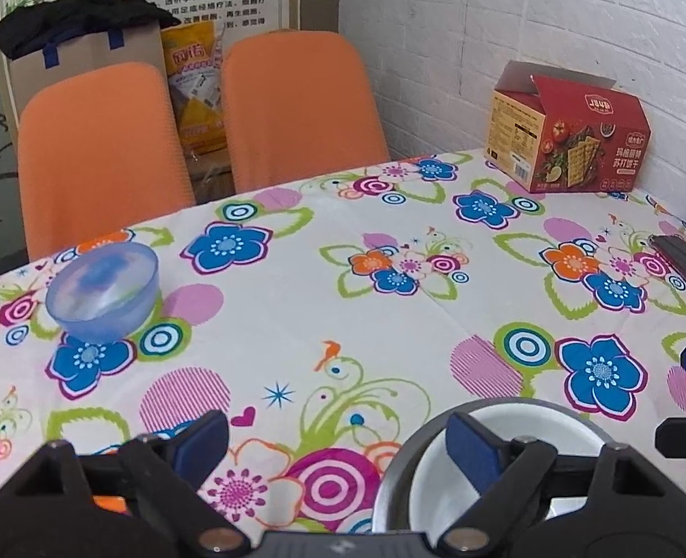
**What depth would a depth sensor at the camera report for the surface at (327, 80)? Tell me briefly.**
89.3 centimetres from the camera.

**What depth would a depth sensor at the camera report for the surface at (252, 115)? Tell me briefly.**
83.8 centimetres from the camera.

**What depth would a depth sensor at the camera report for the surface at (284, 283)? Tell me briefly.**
35.1 centimetres from the camera.

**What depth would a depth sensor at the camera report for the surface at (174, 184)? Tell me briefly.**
76.5 centimetres from the camera.

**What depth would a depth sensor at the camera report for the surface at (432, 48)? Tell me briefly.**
89.8 centimetres from the camera.

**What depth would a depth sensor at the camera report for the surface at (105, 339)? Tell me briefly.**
28.0 centimetres from the camera.

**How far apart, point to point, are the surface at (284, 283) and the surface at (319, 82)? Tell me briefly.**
~70.1 centimetres

